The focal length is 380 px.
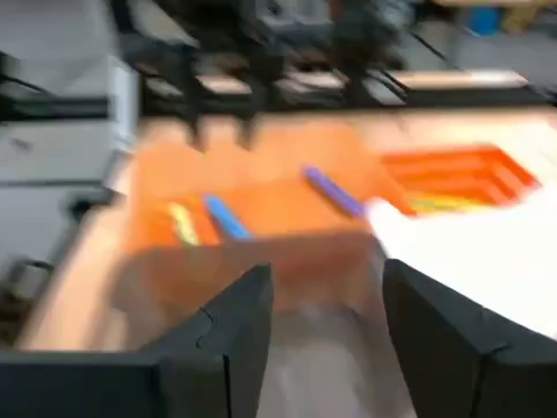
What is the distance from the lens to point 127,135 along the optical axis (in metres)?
0.567

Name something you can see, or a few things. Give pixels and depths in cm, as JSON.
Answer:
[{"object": "purple marker", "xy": [330, 191], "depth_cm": 45.2}]

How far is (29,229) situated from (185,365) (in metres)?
2.006

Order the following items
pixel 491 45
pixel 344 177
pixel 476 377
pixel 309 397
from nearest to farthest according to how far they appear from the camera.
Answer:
pixel 476 377
pixel 309 397
pixel 344 177
pixel 491 45

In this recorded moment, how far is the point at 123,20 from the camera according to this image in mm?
546

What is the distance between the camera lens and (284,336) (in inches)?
12.21

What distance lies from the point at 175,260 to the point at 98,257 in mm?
152

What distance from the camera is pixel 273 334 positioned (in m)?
0.312

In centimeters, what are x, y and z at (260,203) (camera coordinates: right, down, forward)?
(-2.1, -0.6, 45.5)

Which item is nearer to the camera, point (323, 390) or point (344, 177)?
point (323, 390)

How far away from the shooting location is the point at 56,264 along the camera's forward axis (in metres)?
0.386

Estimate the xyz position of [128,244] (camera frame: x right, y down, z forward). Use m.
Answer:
(-0.123, 0.029, 0.310)

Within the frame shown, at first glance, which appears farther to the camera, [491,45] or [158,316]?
[491,45]

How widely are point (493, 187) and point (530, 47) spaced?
387.3cm

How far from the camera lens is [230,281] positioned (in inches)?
12.05

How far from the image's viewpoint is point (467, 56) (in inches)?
125.62

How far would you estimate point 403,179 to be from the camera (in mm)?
445

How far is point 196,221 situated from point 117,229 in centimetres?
8.8
